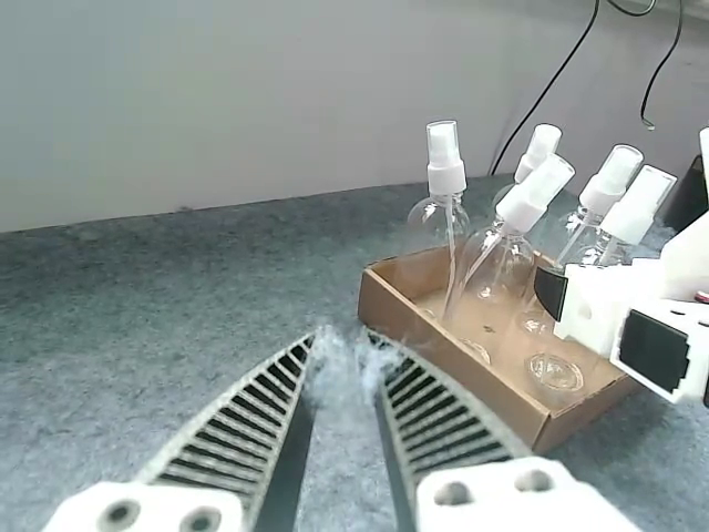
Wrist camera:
From where this photo was taken, how far away is the grey counter at <145, 300>? Round it. Use a full sentence.

The grey counter at <145, 300> has a depth from the camera of 0.40 meters.

Of pixel <157, 102> and pixel <332, 140>, which one is farther from the camera? Use a full sentence.

In terms of distance to the camera, between pixel <332, 140> and pixel <157, 102> the larger belongs to pixel <332, 140>.

Measure the straight-line distance from pixel <157, 102> to pixel <259, 29>. Round it. Use a full sentence.

The estimated distance from pixel <259, 29> to pixel <157, 102> is 0.12 meters.

From where this photo was taken, how far away is pixel <376, 101>? Round it. Use a full sentence.

Pixel <376, 101> is at a depth of 0.59 meters.

Depth order question: does pixel <312, 477> come after pixel <12, 135> going away from the camera? (Y/N)

N.

